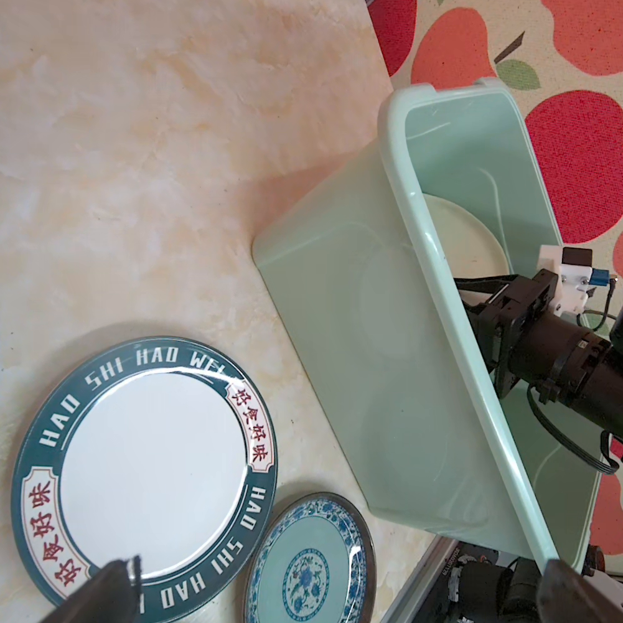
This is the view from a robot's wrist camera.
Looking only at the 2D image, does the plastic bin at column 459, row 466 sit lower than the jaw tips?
No
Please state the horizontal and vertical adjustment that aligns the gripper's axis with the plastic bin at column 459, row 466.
Right: 9.4 centimeters; down: 13.9 centimeters
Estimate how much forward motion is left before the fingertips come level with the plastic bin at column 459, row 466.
18.5 centimeters
